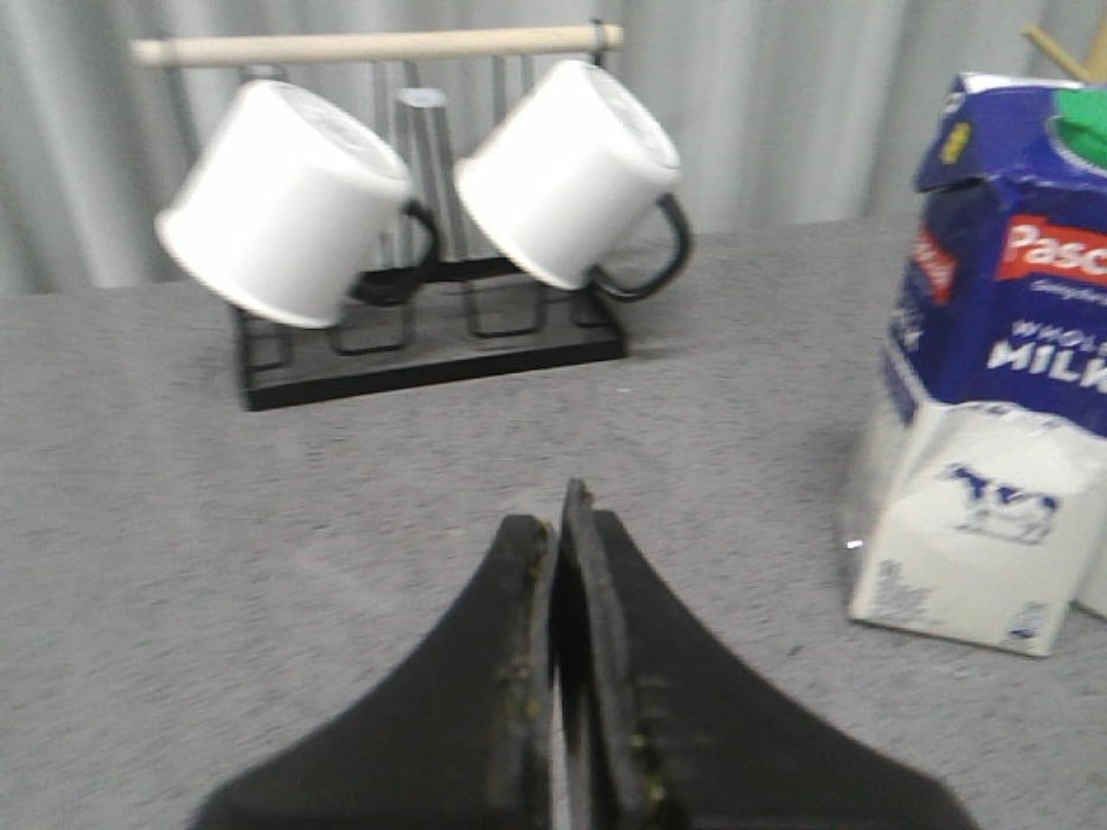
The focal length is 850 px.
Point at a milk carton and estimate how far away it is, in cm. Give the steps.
Location: (974, 517)
Endpoints: (951, 636), (1062, 83)
Span in pixels = √((1062 − 951)² + (636 − 83)²) = 564 px
Real span ≈ 20.9 cm
Distance = focal length × real span / span in pixels = 850 × 20.9 / 564 = 31.5 cm
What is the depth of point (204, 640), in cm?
34.1
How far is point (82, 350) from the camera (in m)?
0.53
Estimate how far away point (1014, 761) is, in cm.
30.4
